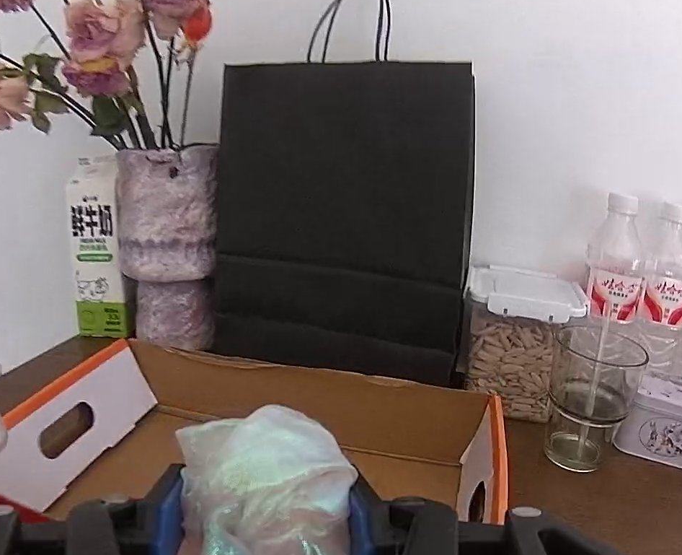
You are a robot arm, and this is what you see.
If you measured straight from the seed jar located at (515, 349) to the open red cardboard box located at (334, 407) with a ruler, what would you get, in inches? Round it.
I get 8 inches.

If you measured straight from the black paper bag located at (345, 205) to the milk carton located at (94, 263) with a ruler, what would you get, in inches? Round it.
I get 13 inches.

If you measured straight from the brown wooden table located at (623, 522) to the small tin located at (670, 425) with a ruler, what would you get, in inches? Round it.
I get 5 inches.

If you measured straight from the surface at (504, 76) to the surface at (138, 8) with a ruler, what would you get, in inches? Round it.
I get 15 inches.

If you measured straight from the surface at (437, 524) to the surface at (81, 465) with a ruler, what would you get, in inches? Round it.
I get 14 inches.

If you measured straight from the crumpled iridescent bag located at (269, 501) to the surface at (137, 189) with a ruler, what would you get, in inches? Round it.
I get 20 inches.

